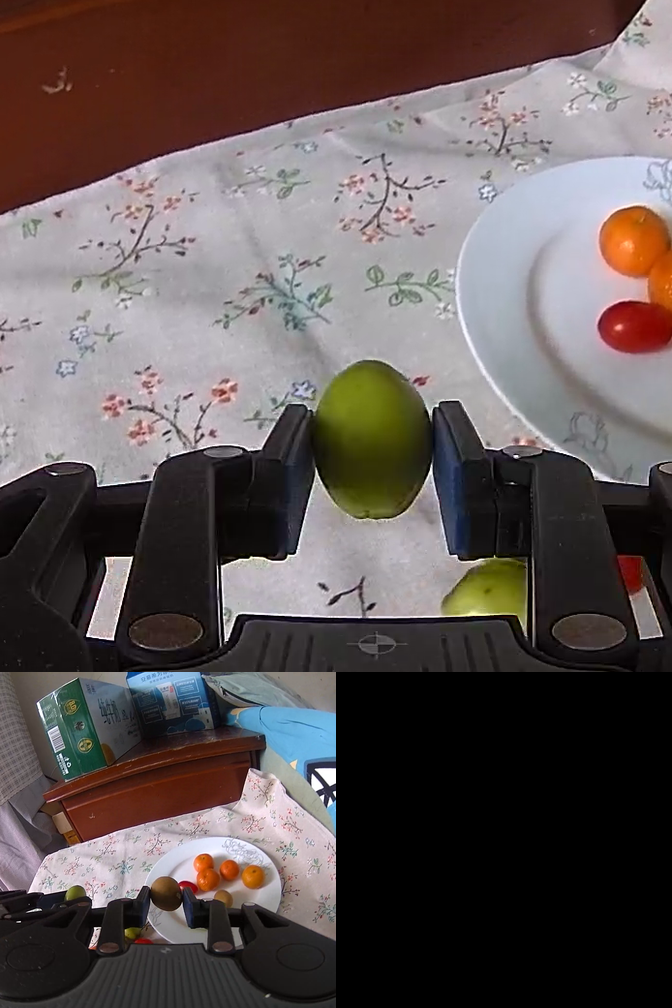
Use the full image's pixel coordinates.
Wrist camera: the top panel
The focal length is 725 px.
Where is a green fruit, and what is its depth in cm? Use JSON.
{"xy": [373, 439], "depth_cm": 14.0}
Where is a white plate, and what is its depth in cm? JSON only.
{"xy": [511, 313], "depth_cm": 28.6}
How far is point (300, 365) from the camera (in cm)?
27.9
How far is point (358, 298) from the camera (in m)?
0.31
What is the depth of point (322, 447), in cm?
14.2
